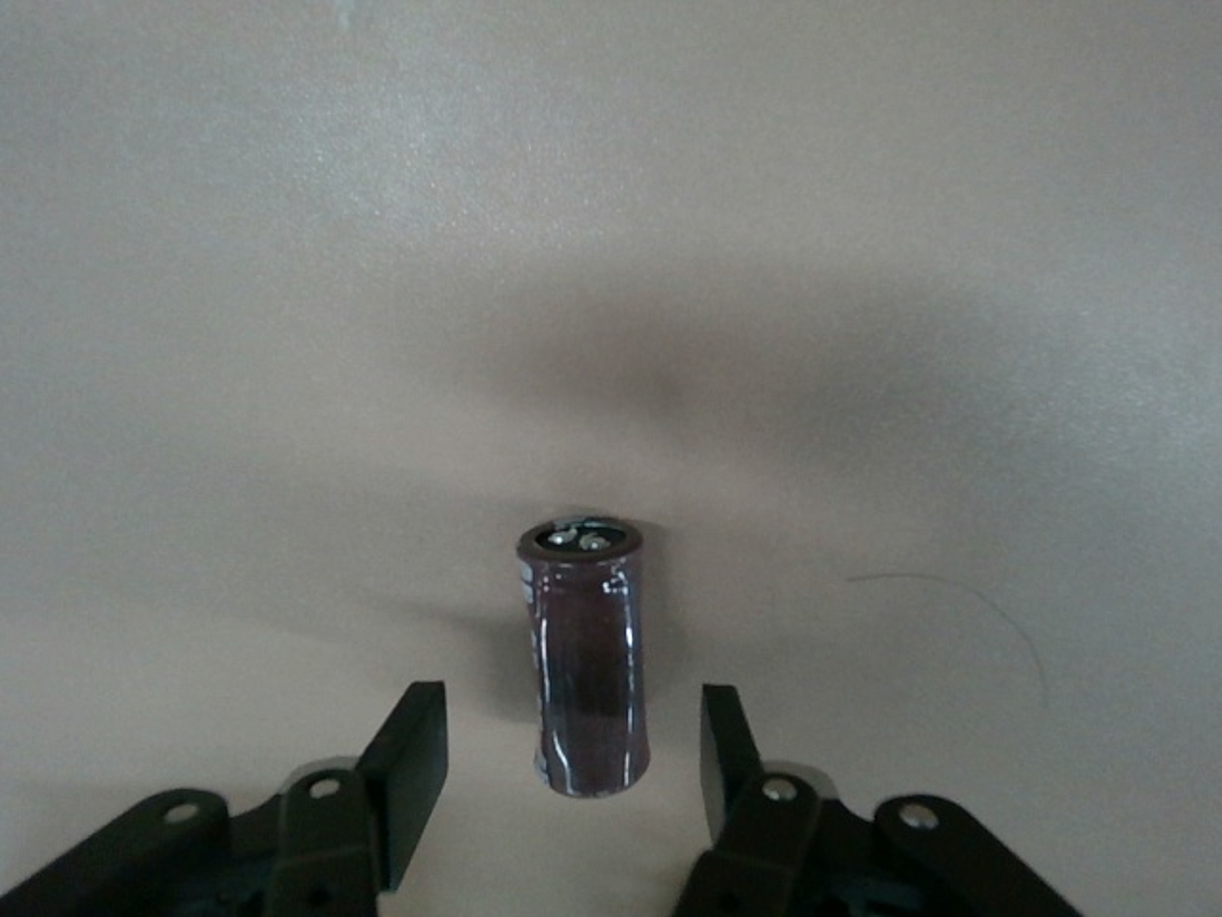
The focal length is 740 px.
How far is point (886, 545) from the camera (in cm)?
18.6
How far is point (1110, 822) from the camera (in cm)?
20.4
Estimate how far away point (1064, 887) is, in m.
0.210
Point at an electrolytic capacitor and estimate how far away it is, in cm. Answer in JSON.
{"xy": [587, 660], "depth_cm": 16.3}
